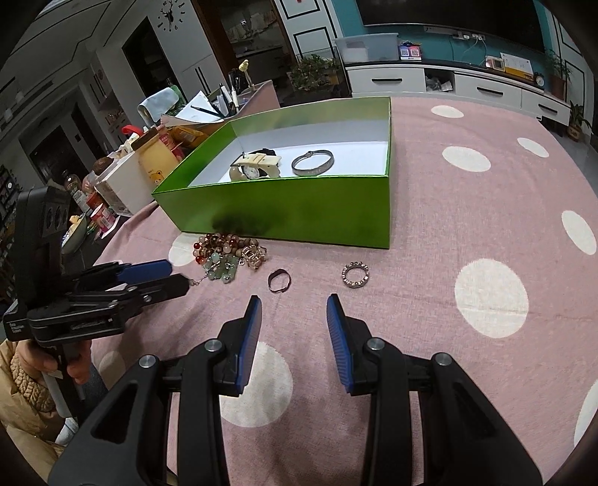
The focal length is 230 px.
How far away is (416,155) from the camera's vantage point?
10.32 inches

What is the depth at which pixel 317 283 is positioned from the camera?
0.607ft

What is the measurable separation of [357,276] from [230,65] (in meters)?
2.888

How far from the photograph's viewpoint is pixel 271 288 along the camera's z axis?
0.196 metres

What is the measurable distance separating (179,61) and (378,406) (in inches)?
132.23

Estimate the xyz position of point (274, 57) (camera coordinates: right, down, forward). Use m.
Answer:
(-0.342, -2.978, 2.802)

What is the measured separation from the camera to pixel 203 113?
16.75 inches

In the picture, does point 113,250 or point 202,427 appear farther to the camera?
point 113,250

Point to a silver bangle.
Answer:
(313,163)

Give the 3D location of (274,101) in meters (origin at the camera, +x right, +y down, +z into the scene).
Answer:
(-0.054, -0.368, 0.514)

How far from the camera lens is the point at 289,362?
148 mm

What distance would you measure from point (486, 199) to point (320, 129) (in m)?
0.254

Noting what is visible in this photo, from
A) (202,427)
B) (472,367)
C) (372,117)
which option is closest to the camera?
(202,427)

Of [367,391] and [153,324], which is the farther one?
[153,324]

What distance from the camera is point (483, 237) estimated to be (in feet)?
0.516

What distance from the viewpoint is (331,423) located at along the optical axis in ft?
0.363

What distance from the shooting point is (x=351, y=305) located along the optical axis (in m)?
0.164

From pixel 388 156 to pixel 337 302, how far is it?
4.36 inches
